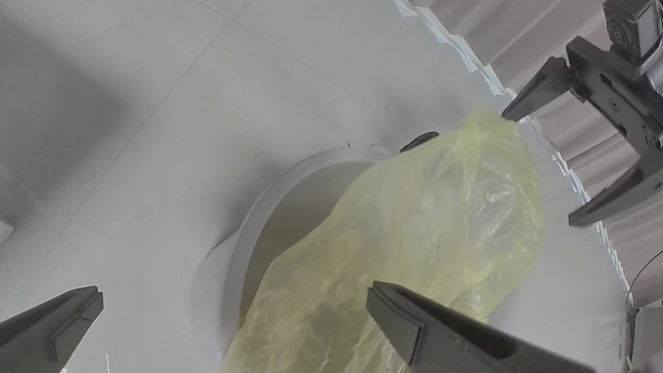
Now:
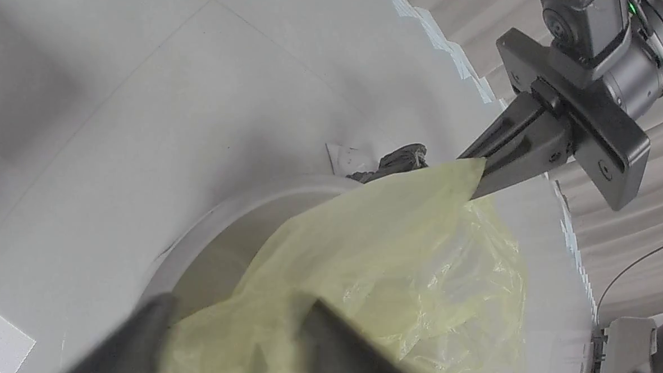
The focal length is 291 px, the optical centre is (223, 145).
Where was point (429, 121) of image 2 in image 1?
[441, 112]
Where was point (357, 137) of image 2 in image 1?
[376, 134]
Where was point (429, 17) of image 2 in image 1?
[431, 14]
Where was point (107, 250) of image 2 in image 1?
[163, 250]
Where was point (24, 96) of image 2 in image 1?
[74, 117]
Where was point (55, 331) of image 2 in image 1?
[118, 329]
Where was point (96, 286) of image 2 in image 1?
[155, 284]
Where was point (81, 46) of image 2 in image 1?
[121, 70]
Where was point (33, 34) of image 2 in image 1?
[75, 62]
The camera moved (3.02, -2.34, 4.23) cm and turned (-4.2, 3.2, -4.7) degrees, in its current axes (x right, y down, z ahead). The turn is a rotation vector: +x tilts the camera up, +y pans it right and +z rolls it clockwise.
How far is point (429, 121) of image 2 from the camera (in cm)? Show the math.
In image 1: (441, 112)
Lens distortion: too large to triangulate
Estimated depth ~ 67.1 cm
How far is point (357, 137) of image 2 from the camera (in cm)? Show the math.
In image 1: (376, 134)
Lens distortion: too large to triangulate
Estimated depth ~ 53.8 cm
